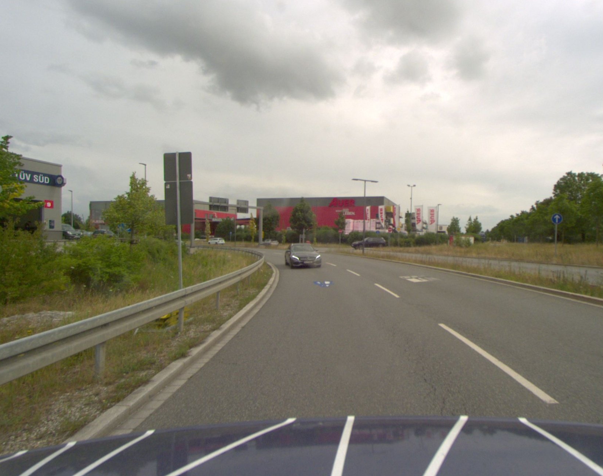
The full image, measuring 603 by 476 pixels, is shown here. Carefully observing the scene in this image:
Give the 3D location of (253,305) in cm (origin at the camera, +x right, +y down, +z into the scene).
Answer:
(-116, 178, 898)

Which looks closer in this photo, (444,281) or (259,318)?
(259,318)

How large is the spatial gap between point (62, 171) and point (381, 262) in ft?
103

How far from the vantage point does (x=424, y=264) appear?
1842cm

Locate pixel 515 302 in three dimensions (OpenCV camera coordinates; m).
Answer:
(5.29, 1.59, 7.47)

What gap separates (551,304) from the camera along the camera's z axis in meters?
6.96

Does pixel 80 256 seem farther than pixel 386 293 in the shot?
Yes

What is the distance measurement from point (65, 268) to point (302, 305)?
9.85 m

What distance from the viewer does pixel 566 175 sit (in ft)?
166

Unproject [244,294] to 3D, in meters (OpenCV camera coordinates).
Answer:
(-1.63, 1.75, 10.63)

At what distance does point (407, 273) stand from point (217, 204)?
138ft

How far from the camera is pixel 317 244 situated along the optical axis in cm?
5746

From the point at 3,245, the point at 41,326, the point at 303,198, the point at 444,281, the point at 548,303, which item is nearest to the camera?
the point at 548,303

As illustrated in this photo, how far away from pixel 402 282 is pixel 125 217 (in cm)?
1409

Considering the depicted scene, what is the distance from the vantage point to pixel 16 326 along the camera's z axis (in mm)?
8722

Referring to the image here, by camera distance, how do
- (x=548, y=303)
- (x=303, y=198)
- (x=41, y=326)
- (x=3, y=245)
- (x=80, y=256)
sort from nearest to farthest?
(x=548, y=303) → (x=41, y=326) → (x=3, y=245) → (x=80, y=256) → (x=303, y=198)

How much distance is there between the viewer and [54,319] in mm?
9599

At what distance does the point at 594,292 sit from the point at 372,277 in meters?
8.16

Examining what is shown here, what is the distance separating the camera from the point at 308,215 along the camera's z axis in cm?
7061

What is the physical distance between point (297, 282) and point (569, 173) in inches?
2354

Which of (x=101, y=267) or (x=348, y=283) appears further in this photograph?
(x=101, y=267)

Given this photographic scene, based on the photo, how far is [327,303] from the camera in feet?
30.1

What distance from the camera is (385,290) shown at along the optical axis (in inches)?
429
